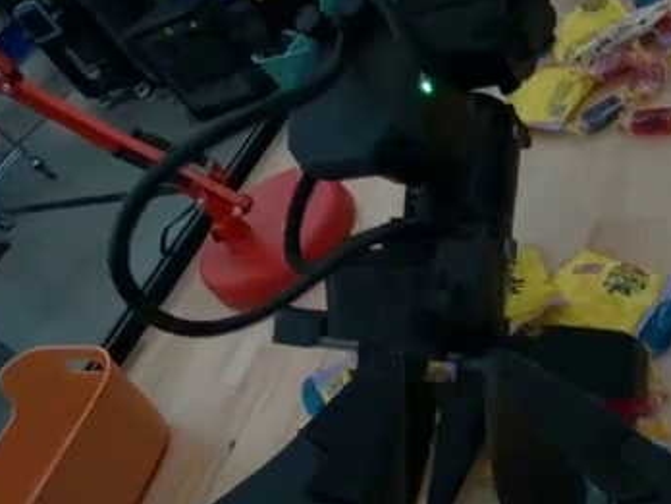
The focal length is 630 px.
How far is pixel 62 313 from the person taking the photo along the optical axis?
2618 millimetres

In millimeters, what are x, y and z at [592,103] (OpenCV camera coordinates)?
(194, -112, 461)

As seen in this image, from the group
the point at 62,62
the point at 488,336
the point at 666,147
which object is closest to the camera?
the point at 488,336

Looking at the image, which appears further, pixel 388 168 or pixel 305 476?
pixel 388 168

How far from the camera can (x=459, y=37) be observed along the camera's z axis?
275 millimetres

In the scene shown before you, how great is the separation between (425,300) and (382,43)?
0.330 feet

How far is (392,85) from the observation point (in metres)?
0.236

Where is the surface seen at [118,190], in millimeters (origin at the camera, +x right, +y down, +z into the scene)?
(-1065, -303, 3172)

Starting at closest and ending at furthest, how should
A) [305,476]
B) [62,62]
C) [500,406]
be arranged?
[305,476] < [500,406] < [62,62]

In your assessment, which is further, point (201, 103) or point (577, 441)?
point (201, 103)

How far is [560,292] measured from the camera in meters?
0.353

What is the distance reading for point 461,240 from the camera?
265 mm

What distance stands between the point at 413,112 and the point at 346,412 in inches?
6.95

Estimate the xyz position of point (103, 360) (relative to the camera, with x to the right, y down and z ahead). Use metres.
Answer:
(-0.160, 0.075, 0.441)

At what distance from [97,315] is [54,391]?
207.9 centimetres

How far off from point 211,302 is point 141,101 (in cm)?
366.5

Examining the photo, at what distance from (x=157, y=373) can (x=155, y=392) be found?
20 mm

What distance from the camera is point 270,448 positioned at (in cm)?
40.3

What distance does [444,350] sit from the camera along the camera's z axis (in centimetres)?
26.0

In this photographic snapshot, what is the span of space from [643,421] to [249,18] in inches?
105.63

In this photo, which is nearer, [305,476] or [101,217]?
[305,476]

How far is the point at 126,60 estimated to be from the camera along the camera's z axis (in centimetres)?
385.2

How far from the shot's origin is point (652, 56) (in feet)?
1.507
